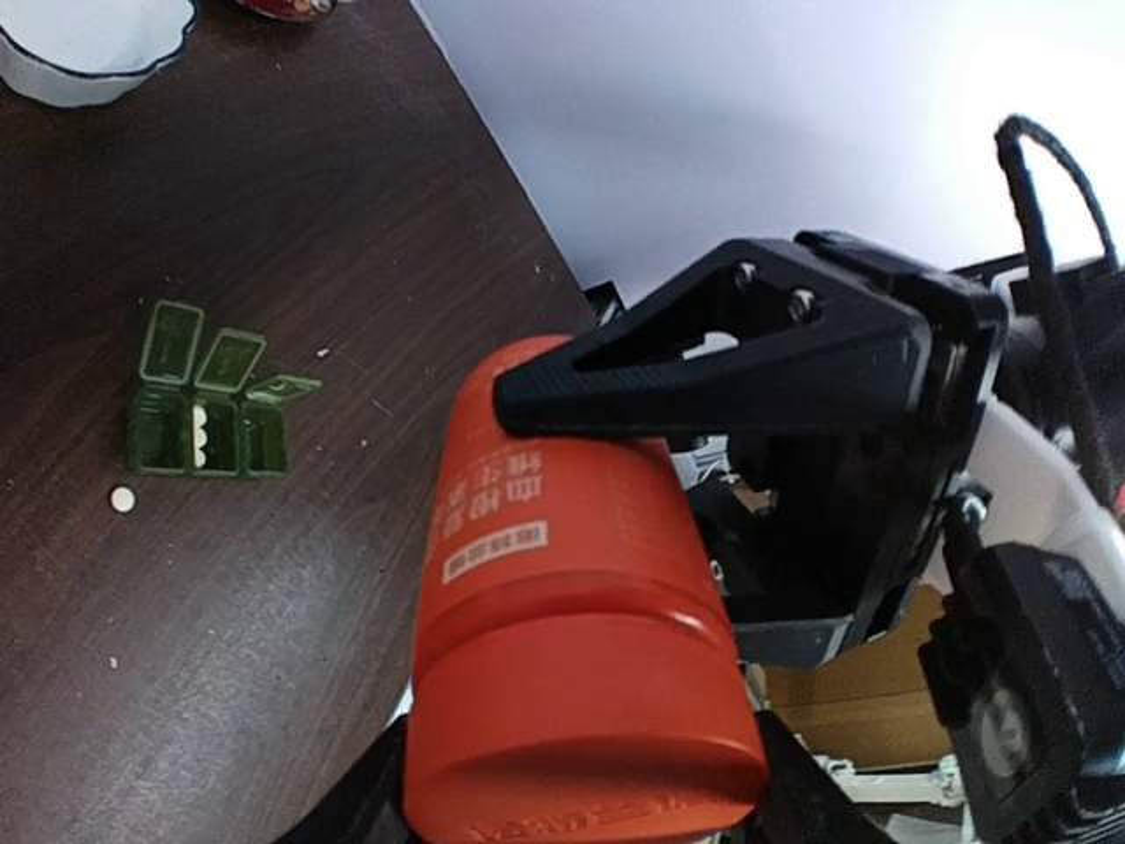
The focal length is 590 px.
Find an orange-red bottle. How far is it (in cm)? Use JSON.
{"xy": [584, 713], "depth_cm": 6.3}
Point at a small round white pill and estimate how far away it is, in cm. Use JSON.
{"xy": [123, 500], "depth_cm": 22.3}
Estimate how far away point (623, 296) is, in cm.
73.5
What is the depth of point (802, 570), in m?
0.15
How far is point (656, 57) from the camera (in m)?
0.54
